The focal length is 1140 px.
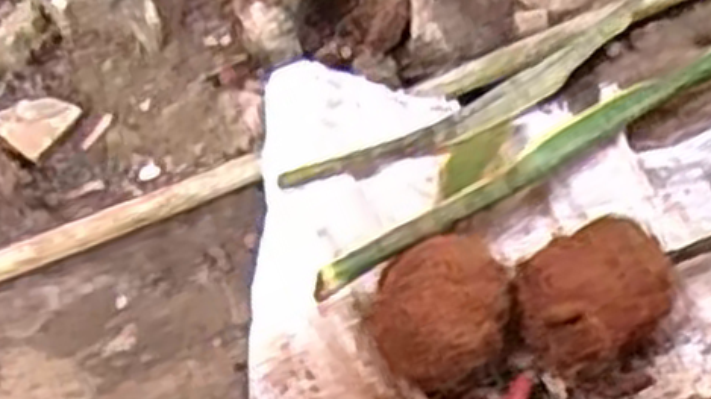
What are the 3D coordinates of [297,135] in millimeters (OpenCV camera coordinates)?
(-41, -45, 800)

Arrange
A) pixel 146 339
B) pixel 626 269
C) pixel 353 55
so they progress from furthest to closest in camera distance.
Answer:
pixel 353 55 → pixel 146 339 → pixel 626 269

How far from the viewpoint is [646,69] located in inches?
34.68

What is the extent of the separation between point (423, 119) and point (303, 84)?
3.58 inches

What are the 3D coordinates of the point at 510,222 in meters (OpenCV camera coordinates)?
(0.108, 0.016, 0.797)

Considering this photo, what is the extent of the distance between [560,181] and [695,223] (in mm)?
102

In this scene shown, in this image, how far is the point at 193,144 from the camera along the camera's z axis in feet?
2.692

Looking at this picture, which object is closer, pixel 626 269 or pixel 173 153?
pixel 626 269

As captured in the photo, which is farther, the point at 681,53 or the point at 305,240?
the point at 681,53

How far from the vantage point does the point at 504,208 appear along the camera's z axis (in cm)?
79.7

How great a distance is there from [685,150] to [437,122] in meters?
0.183

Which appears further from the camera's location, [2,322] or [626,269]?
[2,322]

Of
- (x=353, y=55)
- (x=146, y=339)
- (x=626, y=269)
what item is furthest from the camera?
(x=353, y=55)

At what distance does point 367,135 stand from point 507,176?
11.2 cm

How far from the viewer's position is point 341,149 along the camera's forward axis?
2.619ft

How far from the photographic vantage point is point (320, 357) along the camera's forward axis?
752 mm

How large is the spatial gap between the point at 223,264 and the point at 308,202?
0.079 metres

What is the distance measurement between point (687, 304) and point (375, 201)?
0.726ft

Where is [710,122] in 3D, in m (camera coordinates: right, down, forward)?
(0.266, -0.058, 0.853)

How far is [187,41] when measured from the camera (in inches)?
33.39

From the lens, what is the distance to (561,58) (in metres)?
0.859

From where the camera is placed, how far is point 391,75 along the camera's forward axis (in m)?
0.860

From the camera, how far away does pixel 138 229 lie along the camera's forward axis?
81.4 cm
